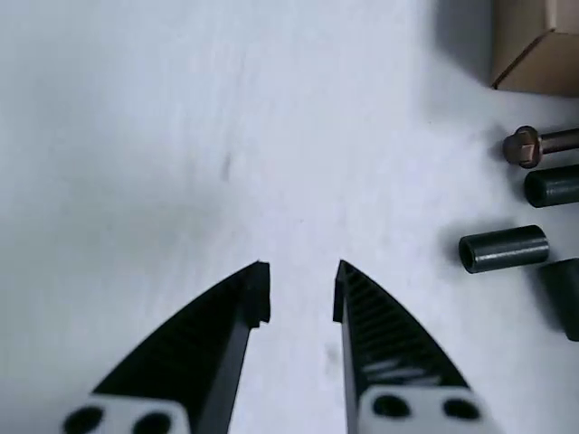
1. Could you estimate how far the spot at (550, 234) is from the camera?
The camera is 20.3cm from the spot at (550, 234).
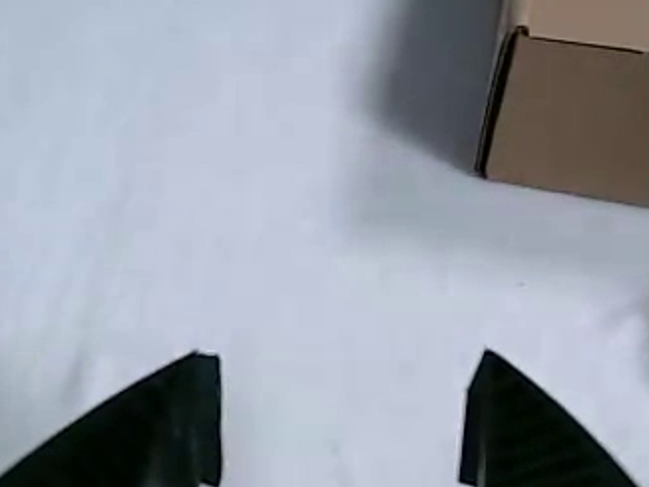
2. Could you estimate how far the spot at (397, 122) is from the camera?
The camera is 25.4cm from the spot at (397, 122).
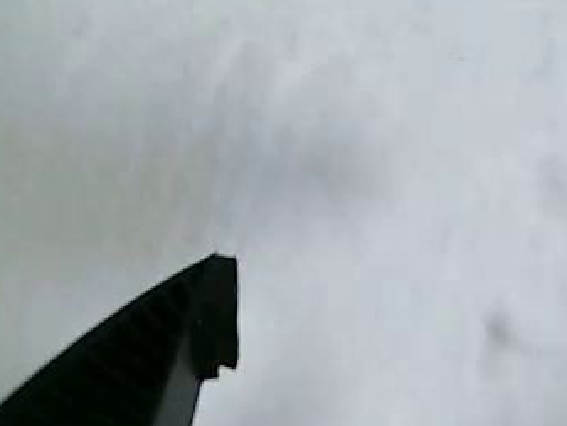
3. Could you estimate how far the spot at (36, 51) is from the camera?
The camera is 19.7cm from the spot at (36, 51).
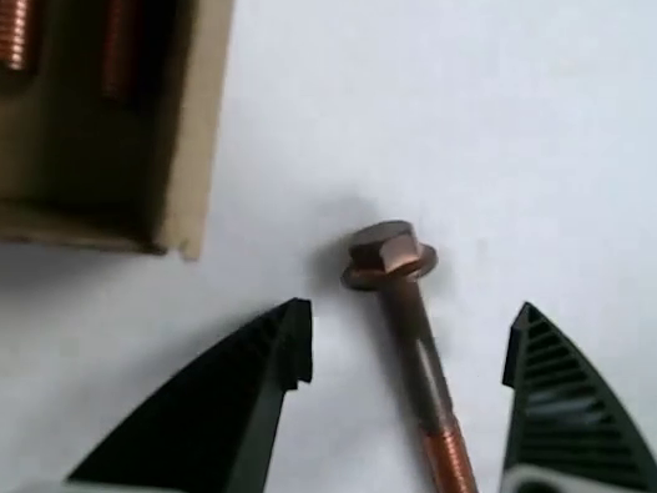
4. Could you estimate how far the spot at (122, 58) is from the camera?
The camera is 12.9cm from the spot at (122, 58).
